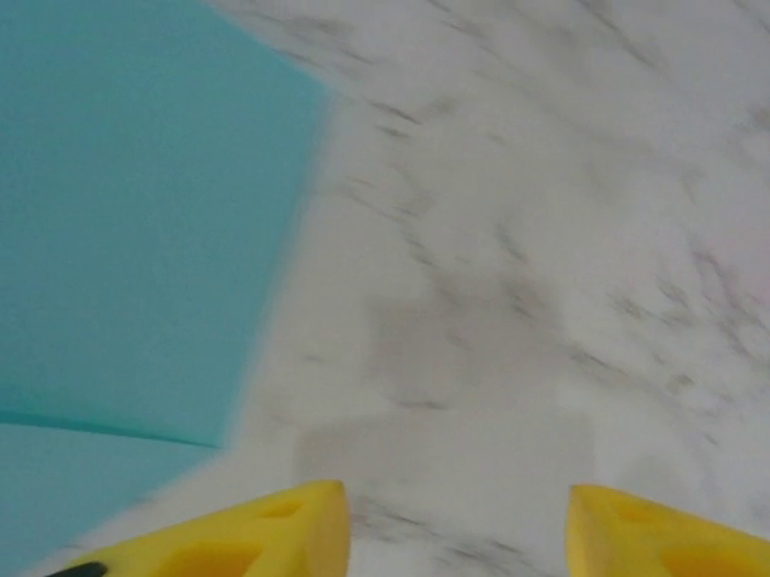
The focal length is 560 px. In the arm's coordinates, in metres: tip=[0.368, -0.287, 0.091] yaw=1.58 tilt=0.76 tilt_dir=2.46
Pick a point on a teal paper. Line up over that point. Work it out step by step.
Teal paper: pixel (159, 134)
Where the gripper would land: (321, 448)
Gap right in the image ~ -0.044 m
Gap up in the image ~ 0.083 m
Image right, in the arm's axes = (cos(yaw), sin(yaw)) = (cos(1.58), sin(1.58)) = (-0.009, 1.000)
Image up, in the arm's axes = (-sin(yaw), cos(yaw)) = (-1.000, -0.009)
Move = gap right * image right + gap up * image up = -0.044 * (-0.009, 1.000) + 0.083 * (-1.000, -0.009) = (-0.083, -0.045) m
New position = tip + move = (0.368, -0.287) + (-0.083, -0.045) = (0.285, -0.332) m
Length of the move = sqrt((-0.083)**2 + (-0.045)**2) = 0.094 m
Lined up before the move (within 0.02 m)? 0.094 >= 0.02, so no
